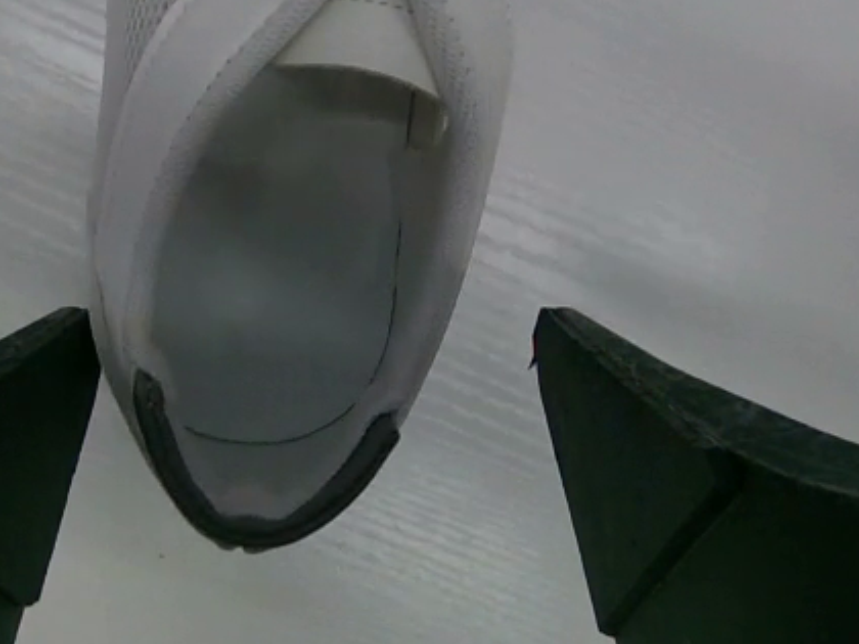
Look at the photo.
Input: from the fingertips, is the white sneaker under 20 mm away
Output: nope
